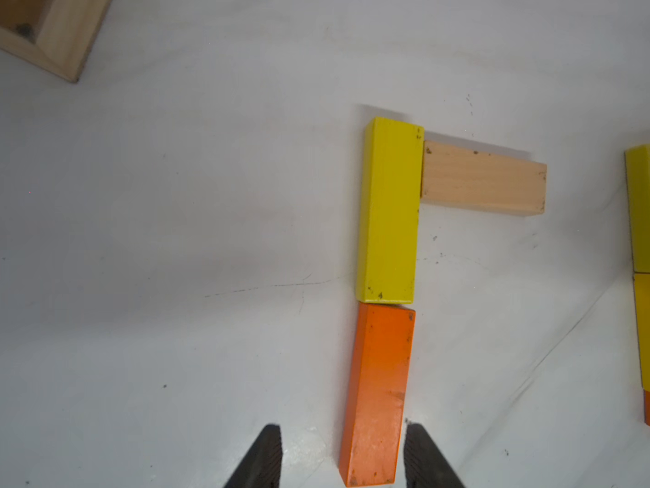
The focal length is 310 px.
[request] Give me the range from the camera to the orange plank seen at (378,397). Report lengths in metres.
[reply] Depth: 0.161 metres.
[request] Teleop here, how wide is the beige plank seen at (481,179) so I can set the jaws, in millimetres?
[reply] Something like 31 millimetres.
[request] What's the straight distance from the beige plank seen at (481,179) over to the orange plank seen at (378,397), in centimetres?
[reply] Around 12.7 centimetres.
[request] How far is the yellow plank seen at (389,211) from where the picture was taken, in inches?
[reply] I'd say 6.2 inches.
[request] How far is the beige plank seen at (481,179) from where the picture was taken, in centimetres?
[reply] It's roughly 17.7 centimetres from the lens.
